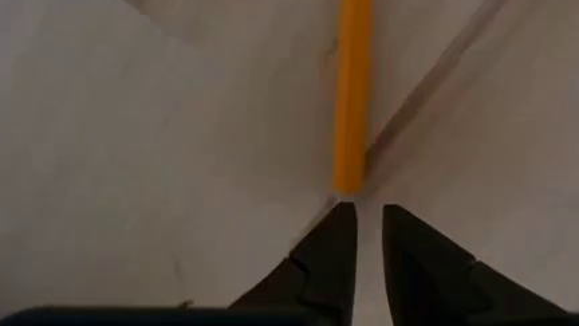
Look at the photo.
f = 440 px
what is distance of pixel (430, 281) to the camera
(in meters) Estimated at 0.068m.
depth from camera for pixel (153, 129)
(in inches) It's roughly 4.4in from the lens.
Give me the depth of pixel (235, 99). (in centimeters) 10.9cm or so.
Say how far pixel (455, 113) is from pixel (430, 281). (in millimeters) Best guess: 56mm.
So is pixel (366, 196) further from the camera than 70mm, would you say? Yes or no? Yes.
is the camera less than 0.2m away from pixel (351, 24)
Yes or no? Yes.
